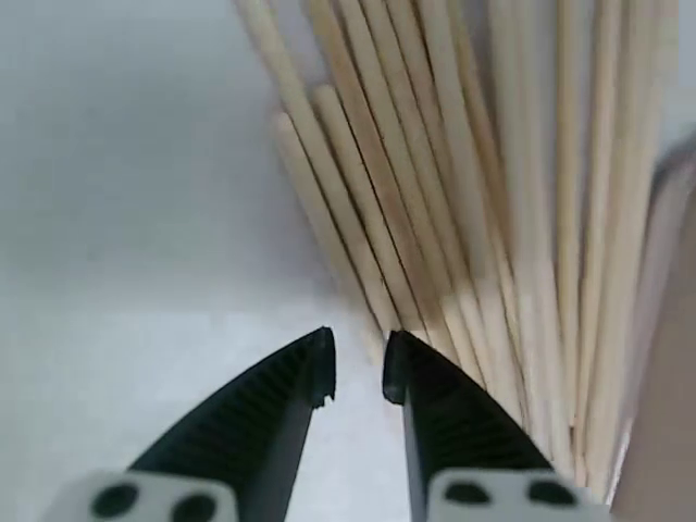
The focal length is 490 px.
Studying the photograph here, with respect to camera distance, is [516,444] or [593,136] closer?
[516,444]

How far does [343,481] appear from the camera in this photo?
15.8 centimetres

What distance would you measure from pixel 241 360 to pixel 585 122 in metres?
0.118

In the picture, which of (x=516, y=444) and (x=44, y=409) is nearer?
(x=516, y=444)

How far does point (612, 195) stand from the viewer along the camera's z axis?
142mm

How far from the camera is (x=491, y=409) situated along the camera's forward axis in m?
0.097

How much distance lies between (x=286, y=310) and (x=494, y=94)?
0.082m

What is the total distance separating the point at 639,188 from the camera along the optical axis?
5.57 inches

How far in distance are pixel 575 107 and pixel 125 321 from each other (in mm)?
136

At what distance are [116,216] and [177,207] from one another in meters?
0.016

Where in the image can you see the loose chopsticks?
(435, 218)

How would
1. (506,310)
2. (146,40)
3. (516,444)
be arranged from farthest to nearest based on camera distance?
(506,310)
(146,40)
(516,444)

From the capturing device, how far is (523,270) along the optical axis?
0.145m

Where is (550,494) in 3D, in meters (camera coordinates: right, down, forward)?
(0.029, 0.035, 0.073)

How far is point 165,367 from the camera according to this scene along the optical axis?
5.49 inches

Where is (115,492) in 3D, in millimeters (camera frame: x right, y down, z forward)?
(-36, 34, 72)

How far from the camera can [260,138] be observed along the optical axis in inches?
4.97

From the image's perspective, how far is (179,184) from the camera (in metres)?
0.126
